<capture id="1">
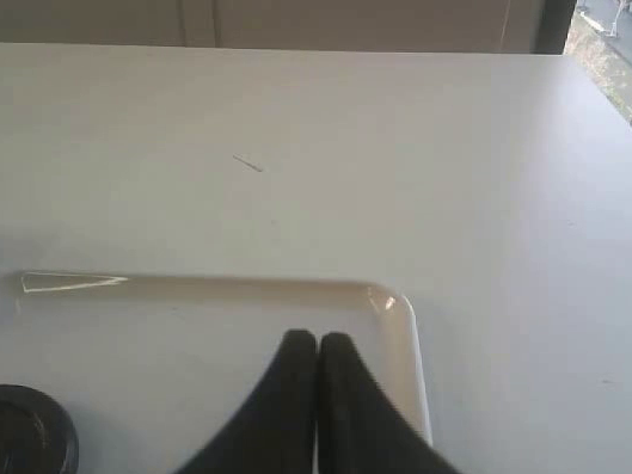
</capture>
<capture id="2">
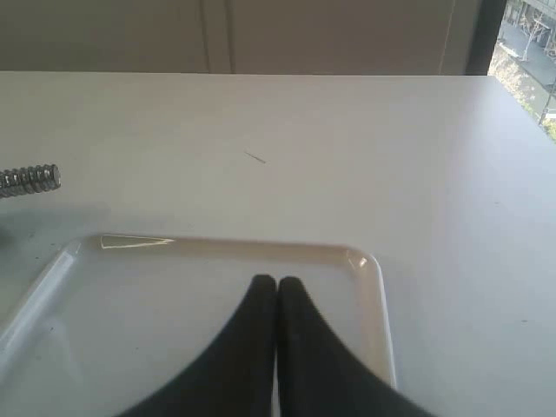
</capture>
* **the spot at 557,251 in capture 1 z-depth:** 382 millimeters
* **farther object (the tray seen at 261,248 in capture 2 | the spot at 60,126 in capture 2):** the spot at 60,126 in capture 2
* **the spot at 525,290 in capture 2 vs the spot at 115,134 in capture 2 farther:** the spot at 115,134 in capture 2
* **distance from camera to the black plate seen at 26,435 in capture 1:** 271 millimeters
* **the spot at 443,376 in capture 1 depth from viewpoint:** 305 millimeters
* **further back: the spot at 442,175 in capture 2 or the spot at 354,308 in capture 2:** the spot at 442,175 in capture 2
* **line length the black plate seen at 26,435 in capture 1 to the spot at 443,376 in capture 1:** 198 millimeters
